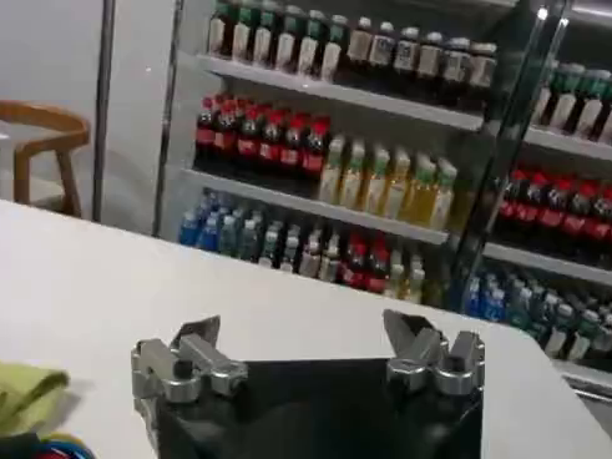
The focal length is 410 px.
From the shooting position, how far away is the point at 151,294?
491 mm

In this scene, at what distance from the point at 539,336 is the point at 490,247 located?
0.390 metres

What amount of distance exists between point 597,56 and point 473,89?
1.522 ft

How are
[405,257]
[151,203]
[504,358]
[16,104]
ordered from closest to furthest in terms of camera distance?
[504,358]
[405,257]
[16,104]
[151,203]

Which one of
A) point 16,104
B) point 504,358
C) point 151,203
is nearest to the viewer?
point 504,358

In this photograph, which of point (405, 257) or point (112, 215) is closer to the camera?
point (405, 257)

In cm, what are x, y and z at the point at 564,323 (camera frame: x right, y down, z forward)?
(84.6, 30.9, 135.8)

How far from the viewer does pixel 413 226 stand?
131.1cm

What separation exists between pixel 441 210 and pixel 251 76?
28.54 inches

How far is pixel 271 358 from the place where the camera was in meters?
0.425

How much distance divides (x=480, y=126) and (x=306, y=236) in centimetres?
66.4

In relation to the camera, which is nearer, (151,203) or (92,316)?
(92,316)

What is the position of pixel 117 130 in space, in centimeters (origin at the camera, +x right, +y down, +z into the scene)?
(-90.8, -47.6, 196.6)

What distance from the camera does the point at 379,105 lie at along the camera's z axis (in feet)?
4.043

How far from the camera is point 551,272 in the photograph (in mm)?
1492

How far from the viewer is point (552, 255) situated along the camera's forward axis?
129.0 centimetres

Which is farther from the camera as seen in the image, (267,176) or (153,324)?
(267,176)

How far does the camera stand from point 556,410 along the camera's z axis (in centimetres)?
44.7

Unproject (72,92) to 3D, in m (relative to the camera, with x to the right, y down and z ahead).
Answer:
(-1.118, -0.653, 1.946)

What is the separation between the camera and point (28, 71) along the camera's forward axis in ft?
6.407

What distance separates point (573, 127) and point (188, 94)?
58.62 inches

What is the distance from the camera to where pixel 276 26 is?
1.261 meters

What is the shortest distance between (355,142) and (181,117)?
92.7 centimetres
